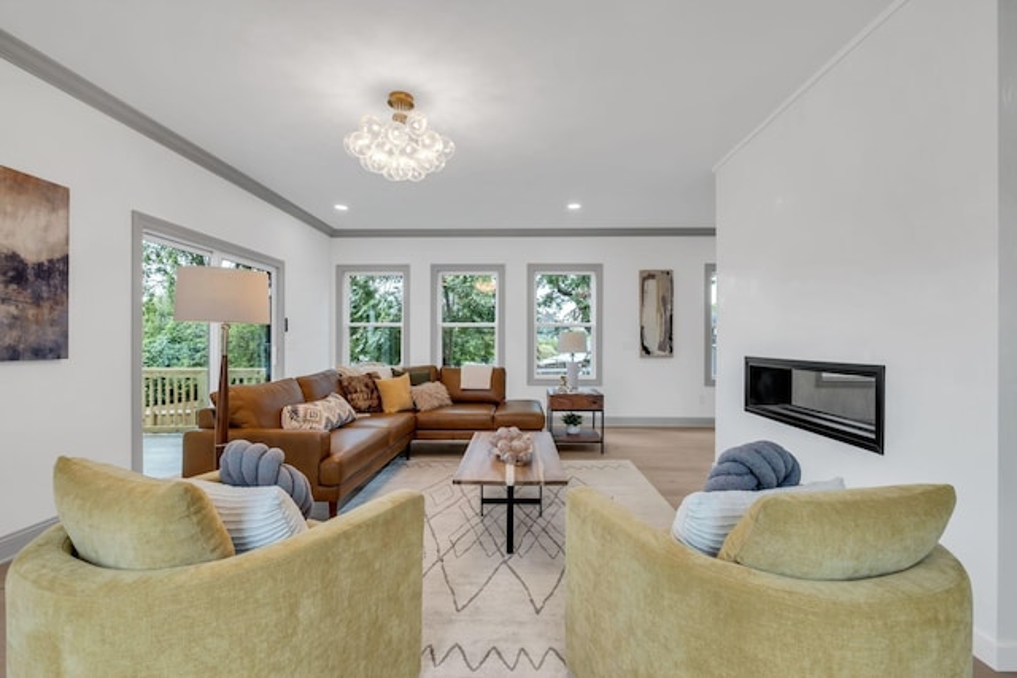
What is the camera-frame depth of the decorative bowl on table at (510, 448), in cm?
285.1
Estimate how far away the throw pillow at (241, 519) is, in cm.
122.3
